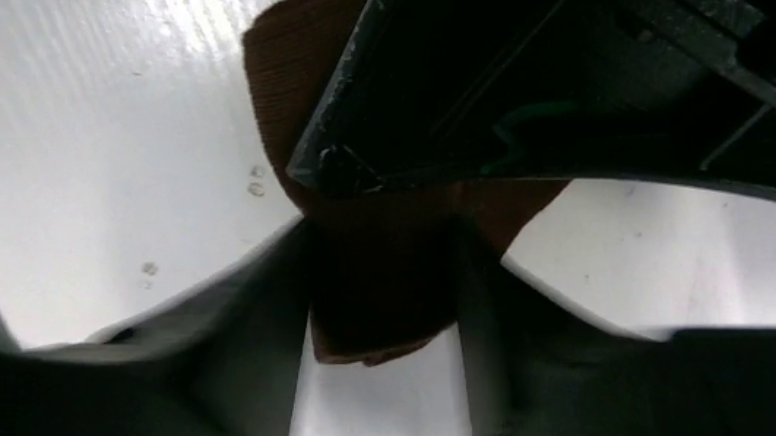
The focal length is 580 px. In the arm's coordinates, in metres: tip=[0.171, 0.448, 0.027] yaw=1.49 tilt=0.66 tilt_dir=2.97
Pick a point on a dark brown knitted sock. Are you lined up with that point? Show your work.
Dark brown knitted sock: pixel (382, 299)
Where the gripper would land if lowered vertically: (381, 229)
Error right in the picture ~ 0.000 m
Error up in the picture ~ -0.018 m
Picture right, in the arm's axes = (cos(yaw), sin(yaw)) = (cos(1.49), sin(1.49)) = (0.081, 0.997)
Picture up, in the arm's axes = (-sin(yaw), cos(yaw)) = (-0.997, 0.081)
Move = error right * picture right + error up * picture up = 0.000 * (0.081, 0.997) + (-0.018) * (-0.997, 0.081) = (0.018, -0.001) m
Goal = tip + move = (0.171, 0.448) + (0.018, -0.001) = (0.189, 0.447) m
Length of the move = sqrt(0.018**2 + (-0.001)**2) = 0.018 m
Lined up (within 0.02 m)? 0.018 < 0.02, so yes
